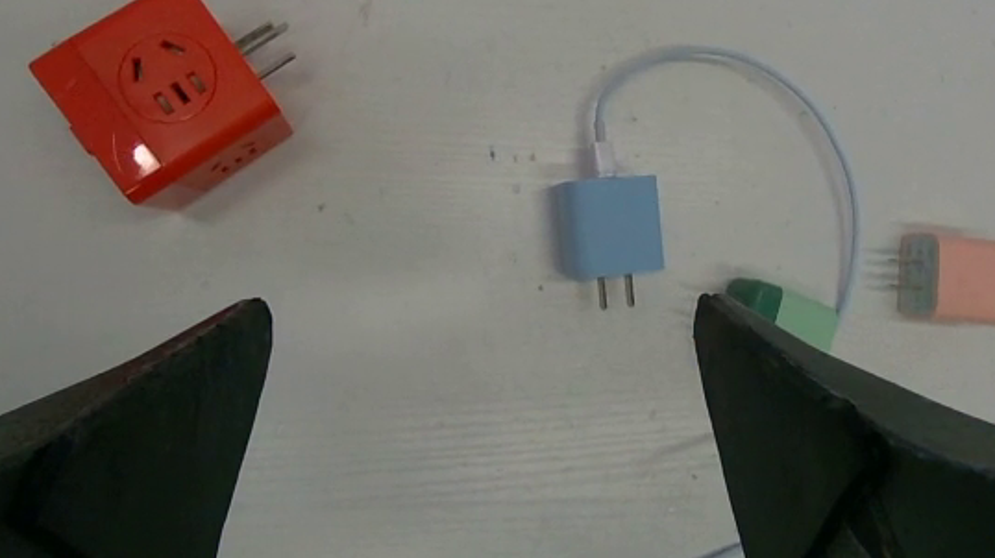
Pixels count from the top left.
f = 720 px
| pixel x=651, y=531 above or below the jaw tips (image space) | below |
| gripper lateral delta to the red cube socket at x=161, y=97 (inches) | left: 4 |
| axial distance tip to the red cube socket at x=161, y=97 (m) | 0.10 |
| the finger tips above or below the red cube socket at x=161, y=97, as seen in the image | below |
